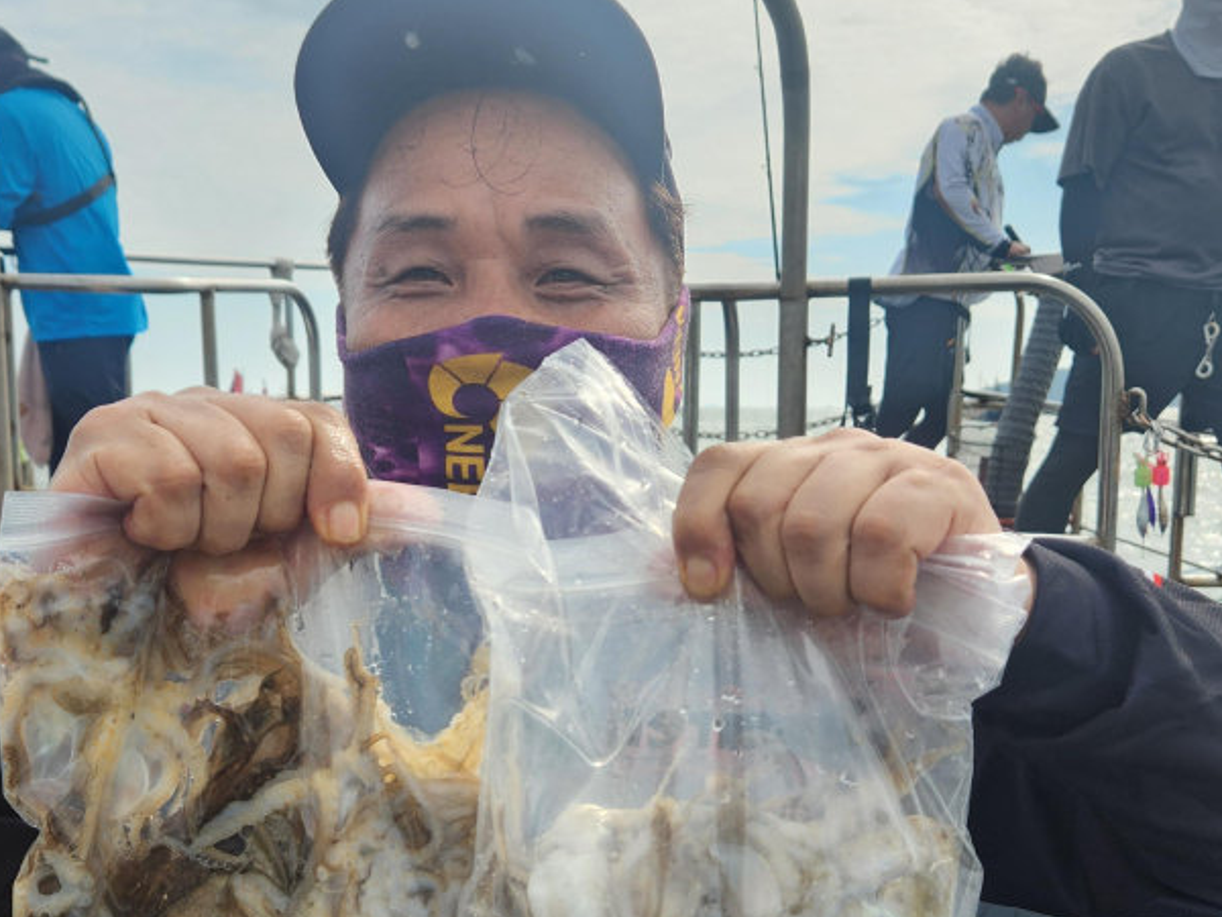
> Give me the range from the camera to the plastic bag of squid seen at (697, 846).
52.8 centimeters or so.
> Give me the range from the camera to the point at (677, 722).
54.7 centimeters or so.
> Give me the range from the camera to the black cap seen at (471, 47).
78.7 centimeters or so.
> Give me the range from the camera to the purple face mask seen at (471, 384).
73.7 centimeters or so.
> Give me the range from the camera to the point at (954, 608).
54.2 centimeters or so.
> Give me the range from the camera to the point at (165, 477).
51.6 centimeters or so.
